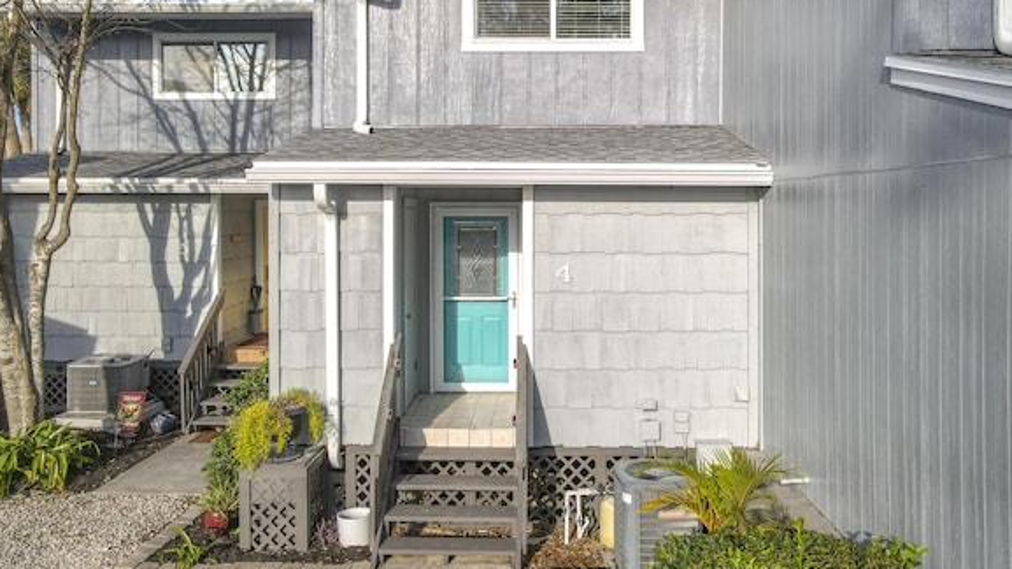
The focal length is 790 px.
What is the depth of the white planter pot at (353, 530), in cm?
614.1
